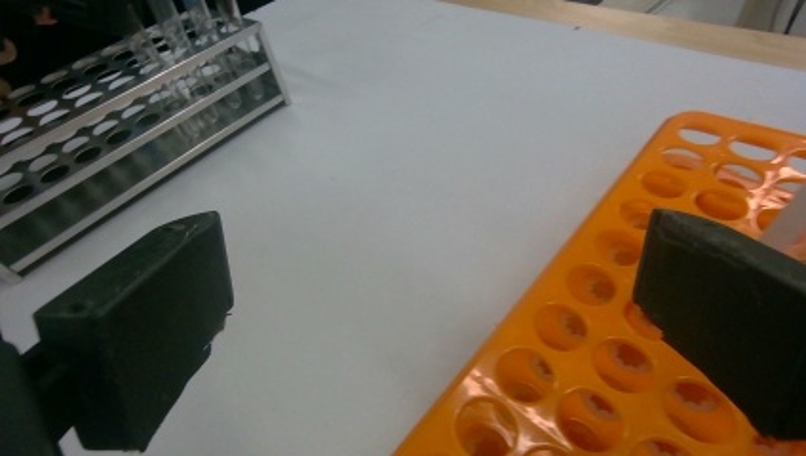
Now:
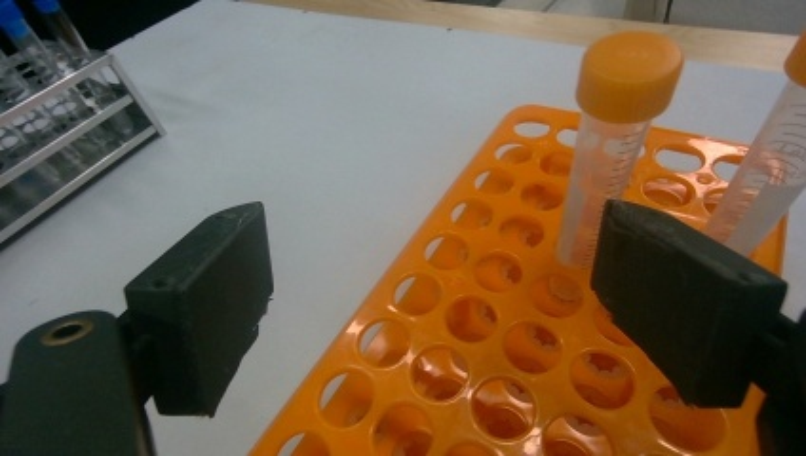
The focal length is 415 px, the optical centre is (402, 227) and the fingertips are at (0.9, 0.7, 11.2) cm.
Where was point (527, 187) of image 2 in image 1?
[701, 193]
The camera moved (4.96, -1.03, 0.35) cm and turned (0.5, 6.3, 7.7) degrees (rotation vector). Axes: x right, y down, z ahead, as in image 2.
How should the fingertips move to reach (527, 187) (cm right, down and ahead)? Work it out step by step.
Same point in image 1: (701, 193)
Lens distortion: small
With the camera's turn undone = (701, 193) rotated by (-0.5, -6.3, -7.7) degrees = (630, 165)
Parallax in x = 630 - 527 = 103 px
Pixels from centre = 630 - 402 = 228 px
Depth = (focal length × move right - pixels from centre × move ahead) / parallax = (415 × 4.96 - 228 × 0.35) / 103 = (2058.4 - 79.8) / 103 = 1978.6 / 103 = 19.2 cm
Right of the camera = (x - centre x) × depth / focal length = (527 - 402) × 19.2 / 415 = 5.8 cm
Down from the camera = (y - centre y) × depth / focal length = (187 - 227) × 19.2 / 415 = -1.9 cm
From the fingertips = (right, down, depth) - fingertips = (5.8, -1.9, 19.2) - (0.9, 0.7, 11.2) = (4.9, -2.6, 8.0) cm
Between the fingers? no
